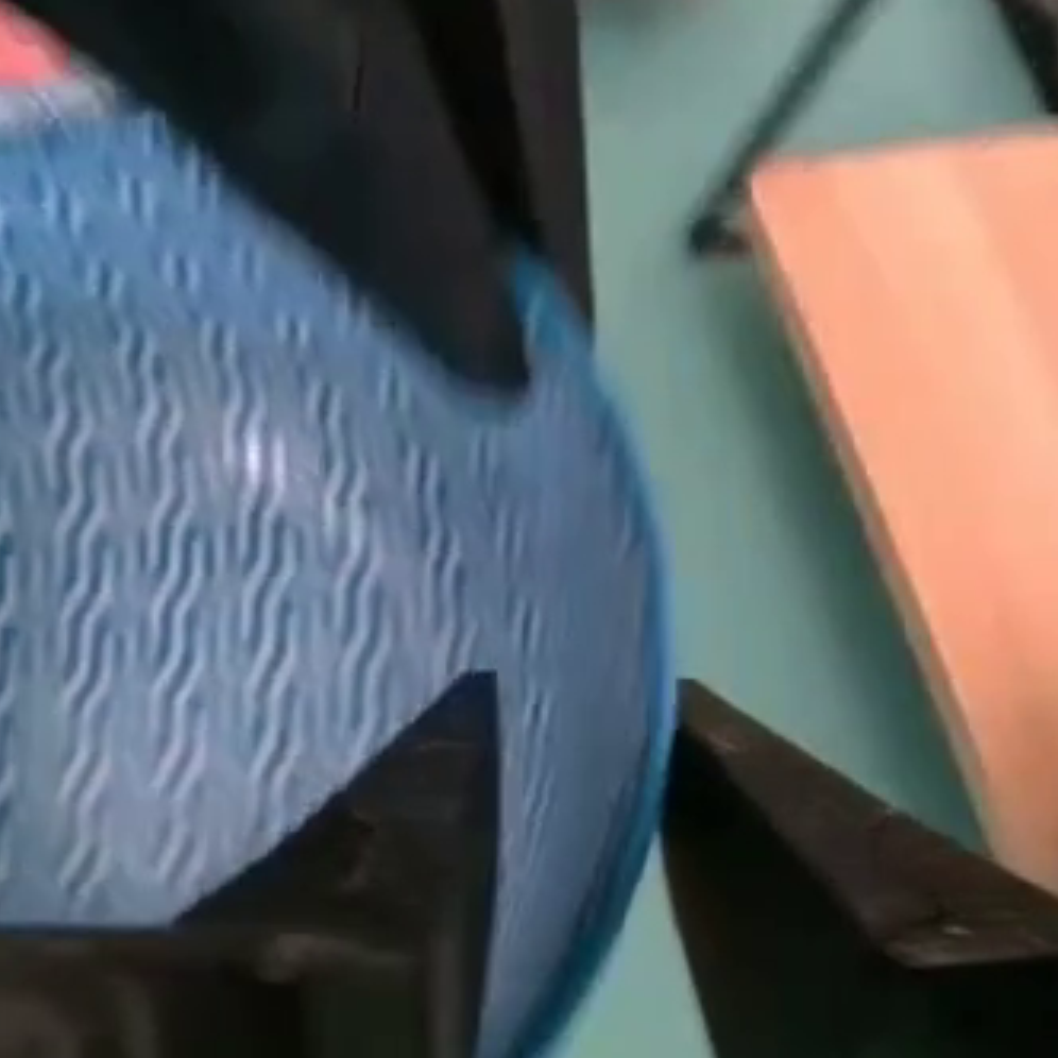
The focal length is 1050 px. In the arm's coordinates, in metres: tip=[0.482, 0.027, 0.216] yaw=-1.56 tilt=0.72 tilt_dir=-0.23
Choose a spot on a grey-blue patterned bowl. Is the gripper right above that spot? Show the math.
Grey-blue patterned bowl: at (30, 533)
Spot straight below the gripper: (575, 728)
Offset right in the picture ≈ -0.067 m
Offset up in the picture ≈ 0.030 m
Picture right, in the arm's axes = (cos(yaw), sin(yaw)) = (cos(-1.56), sin(-1.56)) = (0.011, -1.000)
Picture up, in the arm's axes = (-sin(yaw), cos(yaw)) = (1.000, 0.011)
Move = offset right × picture right + offset up × picture up = -0.067 × (0.011, -1.000) + 0.030 × (1.000, 0.011) = (0.029, 0.067) m
Goal = tip + move = (0.482, 0.027) + (0.029, 0.067) = (0.511, 0.094) m
Length of the move = √(0.029² + 0.067²) = 0.073 m
Lined up (within 0.02 m)? 0.073 ≥ 0.02, so no
